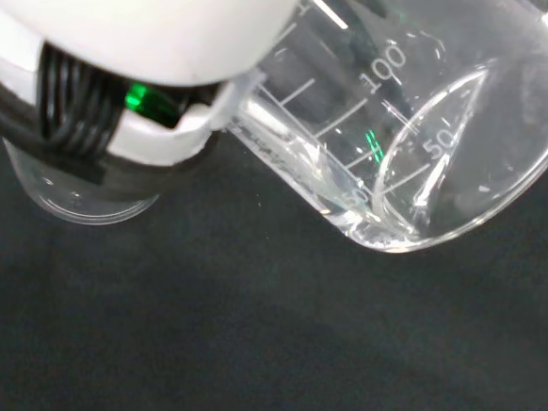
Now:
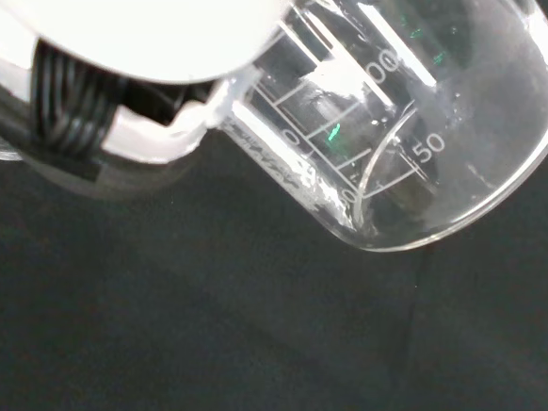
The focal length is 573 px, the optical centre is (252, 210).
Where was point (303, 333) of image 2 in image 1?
[443, 356]
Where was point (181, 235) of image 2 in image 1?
[282, 268]
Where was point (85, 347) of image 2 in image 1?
[201, 394]
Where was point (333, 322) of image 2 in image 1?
[479, 341]
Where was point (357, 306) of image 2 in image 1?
[505, 319]
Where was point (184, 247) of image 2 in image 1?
[287, 280]
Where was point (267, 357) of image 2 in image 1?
[405, 388]
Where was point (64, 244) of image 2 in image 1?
[167, 294]
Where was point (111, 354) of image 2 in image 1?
[229, 399]
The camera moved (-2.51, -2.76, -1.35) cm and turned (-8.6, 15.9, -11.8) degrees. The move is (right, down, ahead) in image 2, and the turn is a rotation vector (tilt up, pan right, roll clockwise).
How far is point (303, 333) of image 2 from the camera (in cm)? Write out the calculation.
In image 1: (443, 356)
Lens distortion: small
With the camera's turn undone = (443, 356) rotated by (8.6, -15.9, 11.8) degrees = (253, 280)
Parallax in y = 280 - 333 = -53 px
Pixels from centre = 280 - 210 = 70 px
Depth = (focal length * move down - pixels from centre * move ahead) / parallax = (573 * (-2.76) - 70 * (-1.35)) / (-53) = (-1581.48 - (-94.5)) / (-53) = -1486.98 / (-53) = 28.1 cm
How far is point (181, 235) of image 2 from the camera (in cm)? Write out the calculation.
In image 1: (282, 268)
Lens distortion: small
With the camera's turn undone = (282, 268) rotated by (8.6, -15.9, 11.8) degrees = (118, 171)
Parallax in y = 171 - 235 = -64 px
Pixels from centre = 171 - 210 = -39 px
Depth = (focal length * move down - pixels from centre * move ahead) / parallax = (573 * (-2.76) - (-39) * (-1.35)) / (-64) = (-1581.48 - 52.65) / (-64) = -1634.13 / (-64) = 25.5 cm
